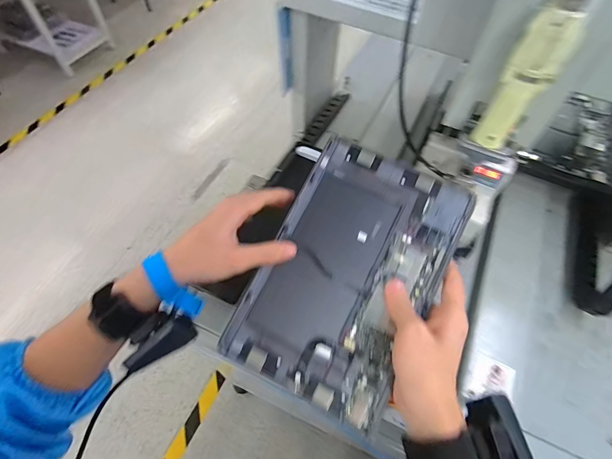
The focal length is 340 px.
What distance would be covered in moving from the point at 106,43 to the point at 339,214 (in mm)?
2050

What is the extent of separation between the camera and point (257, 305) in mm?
341

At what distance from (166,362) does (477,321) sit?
909 millimetres

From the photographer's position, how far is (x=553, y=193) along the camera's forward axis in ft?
1.991

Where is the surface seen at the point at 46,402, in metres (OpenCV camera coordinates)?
(-0.218, 0.146, 0.291)

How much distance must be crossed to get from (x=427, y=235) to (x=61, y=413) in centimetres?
36.9

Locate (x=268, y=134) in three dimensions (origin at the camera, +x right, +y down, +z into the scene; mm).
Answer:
(-156, -396, 1448)

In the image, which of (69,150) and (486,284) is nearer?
(486,284)

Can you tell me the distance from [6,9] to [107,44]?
1.579 ft

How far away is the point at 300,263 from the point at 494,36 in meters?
0.302

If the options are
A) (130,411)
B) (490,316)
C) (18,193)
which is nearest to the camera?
(490,316)

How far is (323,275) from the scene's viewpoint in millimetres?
343

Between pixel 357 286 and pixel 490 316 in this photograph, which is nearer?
pixel 357 286

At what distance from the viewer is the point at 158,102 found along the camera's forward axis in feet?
5.527

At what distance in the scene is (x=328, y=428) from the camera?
0.973 meters

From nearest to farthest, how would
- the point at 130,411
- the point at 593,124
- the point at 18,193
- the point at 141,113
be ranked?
the point at 593,124 < the point at 130,411 < the point at 18,193 < the point at 141,113

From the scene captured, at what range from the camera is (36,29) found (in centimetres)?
168.9

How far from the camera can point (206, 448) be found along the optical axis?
946 millimetres

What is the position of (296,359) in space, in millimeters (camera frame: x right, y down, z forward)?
(-9, 126, 326)

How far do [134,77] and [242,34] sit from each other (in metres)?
0.577

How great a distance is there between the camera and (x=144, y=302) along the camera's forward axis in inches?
12.44

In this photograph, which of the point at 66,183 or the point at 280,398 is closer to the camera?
the point at 280,398

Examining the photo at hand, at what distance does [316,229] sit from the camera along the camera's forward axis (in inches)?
14.00
